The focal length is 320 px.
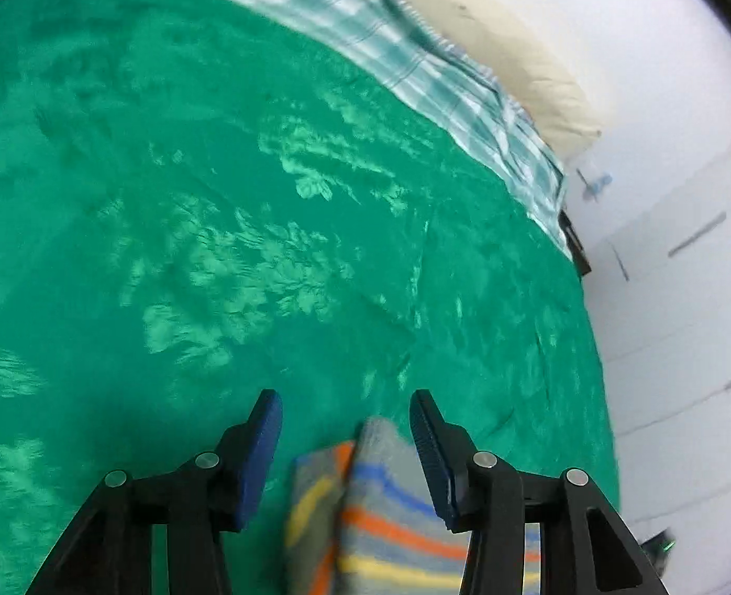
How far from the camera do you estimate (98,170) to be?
0.159m

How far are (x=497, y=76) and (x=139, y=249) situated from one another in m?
1.496

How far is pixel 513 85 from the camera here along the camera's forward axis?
110.1cm

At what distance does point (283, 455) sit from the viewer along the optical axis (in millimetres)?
160

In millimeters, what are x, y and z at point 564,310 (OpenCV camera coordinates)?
(442, 24, 625)

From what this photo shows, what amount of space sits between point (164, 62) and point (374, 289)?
1.176ft

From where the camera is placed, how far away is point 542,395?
1.247 ft

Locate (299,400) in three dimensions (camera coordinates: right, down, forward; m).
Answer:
(-0.039, 0.061, 0.184)

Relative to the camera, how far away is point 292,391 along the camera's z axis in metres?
0.184

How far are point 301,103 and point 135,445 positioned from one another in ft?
1.320

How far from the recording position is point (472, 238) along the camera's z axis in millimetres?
459

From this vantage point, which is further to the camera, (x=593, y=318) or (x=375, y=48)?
(x=593, y=318)

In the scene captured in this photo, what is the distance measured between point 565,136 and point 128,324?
172.6 cm

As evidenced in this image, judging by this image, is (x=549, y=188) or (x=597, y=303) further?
(x=597, y=303)

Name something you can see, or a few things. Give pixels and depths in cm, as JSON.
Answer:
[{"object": "glossy green patterned bedspread", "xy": [192, 229], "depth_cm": 18.9}]

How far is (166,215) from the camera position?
0.595 ft

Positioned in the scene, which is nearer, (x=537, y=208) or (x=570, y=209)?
(x=537, y=208)

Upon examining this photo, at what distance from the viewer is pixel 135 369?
0.436ft
